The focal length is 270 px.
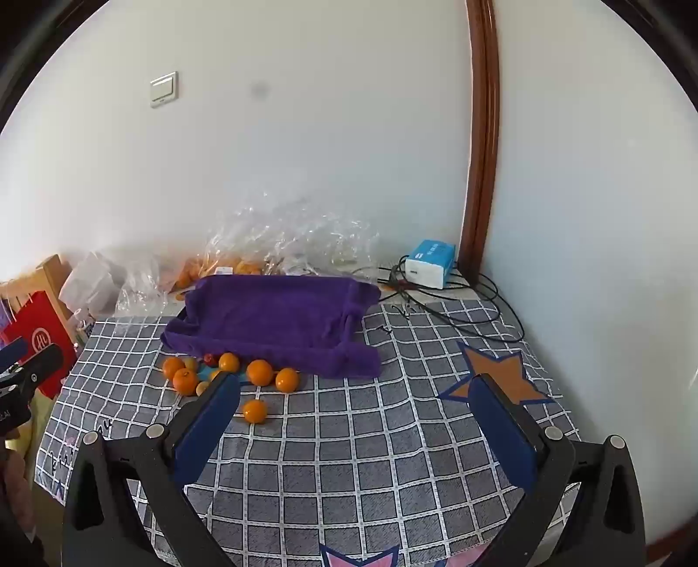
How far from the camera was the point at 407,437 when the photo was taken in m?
0.287

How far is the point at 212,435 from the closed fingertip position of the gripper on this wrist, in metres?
0.075

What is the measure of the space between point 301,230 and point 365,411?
1.429 ft

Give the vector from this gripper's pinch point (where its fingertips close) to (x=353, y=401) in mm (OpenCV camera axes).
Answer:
(-3, 105, 214)

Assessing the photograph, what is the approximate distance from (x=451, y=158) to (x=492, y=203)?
15.6cm

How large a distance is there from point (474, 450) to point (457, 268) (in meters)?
0.554

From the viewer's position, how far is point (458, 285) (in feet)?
1.960

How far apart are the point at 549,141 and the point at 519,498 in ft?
1.890

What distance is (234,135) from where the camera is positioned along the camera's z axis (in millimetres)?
507

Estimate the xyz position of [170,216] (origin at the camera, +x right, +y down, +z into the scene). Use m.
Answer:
(-0.499, -0.219, 0.583)

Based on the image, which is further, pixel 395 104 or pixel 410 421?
pixel 395 104

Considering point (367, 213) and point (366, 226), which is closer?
point (366, 226)

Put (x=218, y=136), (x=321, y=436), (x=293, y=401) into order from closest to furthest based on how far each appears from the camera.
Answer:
1. (x=321, y=436)
2. (x=293, y=401)
3. (x=218, y=136)

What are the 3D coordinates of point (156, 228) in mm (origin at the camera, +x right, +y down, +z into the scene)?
(-559, -194, 592)

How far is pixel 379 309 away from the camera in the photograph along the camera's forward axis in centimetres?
50.8

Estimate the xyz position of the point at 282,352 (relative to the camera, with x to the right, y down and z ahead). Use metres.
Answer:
(-0.104, 0.081, 0.377)

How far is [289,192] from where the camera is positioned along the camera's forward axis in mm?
604

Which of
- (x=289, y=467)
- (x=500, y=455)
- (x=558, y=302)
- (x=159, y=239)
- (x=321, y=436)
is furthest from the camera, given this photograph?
(x=159, y=239)

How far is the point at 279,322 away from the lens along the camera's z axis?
1.558 ft

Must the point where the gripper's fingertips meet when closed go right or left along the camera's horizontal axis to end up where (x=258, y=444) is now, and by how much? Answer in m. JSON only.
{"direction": "left", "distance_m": 0.119}

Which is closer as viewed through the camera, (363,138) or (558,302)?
(558,302)

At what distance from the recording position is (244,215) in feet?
1.915

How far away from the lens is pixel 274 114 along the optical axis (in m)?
0.495

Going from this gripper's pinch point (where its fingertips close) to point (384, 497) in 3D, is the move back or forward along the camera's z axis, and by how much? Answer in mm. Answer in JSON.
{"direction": "forward", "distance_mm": 100}

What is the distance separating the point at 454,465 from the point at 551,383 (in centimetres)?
25.1

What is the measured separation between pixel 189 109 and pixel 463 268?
33.41 inches

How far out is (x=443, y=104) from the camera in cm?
51.2
